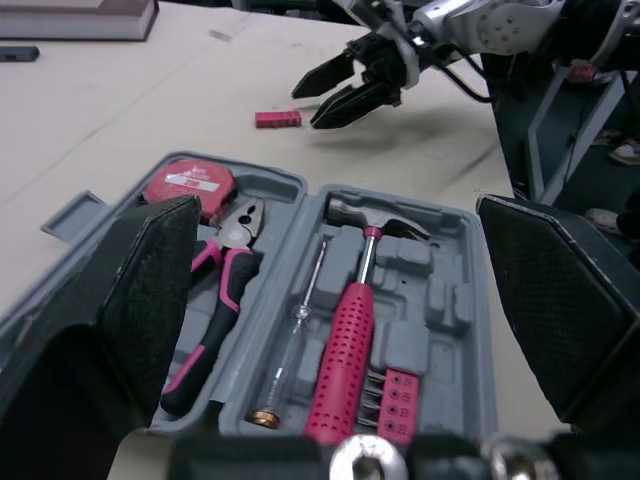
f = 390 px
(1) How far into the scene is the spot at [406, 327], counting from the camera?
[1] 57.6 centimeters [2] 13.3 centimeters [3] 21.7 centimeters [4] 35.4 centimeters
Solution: [3]
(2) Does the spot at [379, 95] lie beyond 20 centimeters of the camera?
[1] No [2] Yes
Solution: [2]
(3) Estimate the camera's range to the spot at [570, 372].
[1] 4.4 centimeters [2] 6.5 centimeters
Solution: [2]
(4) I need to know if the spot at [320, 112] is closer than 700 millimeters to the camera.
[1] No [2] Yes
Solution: [2]
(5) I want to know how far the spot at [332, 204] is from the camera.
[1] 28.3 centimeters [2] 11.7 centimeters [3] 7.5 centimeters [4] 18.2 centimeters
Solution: [1]
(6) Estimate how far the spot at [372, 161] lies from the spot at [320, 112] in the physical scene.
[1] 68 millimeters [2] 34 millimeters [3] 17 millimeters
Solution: [1]
